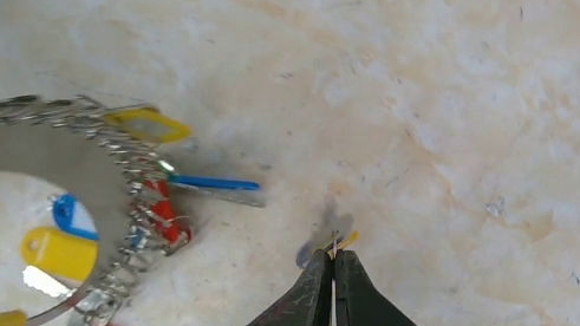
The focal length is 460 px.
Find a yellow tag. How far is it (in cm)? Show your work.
Position in the image: (64, 254)
Endpoints: (51, 273), (64, 232)
Apparent size = √((64 − 51)² + (273 − 232)²) = 43 px
Physical size ≈ 2.2 cm
Distance from the camera = focal length × physical size ÷ apparent size = 460 × 2.2 ÷ 43 = 23.5 cm
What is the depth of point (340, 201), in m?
0.25
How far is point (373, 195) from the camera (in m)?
0.25
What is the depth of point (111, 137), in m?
0.16
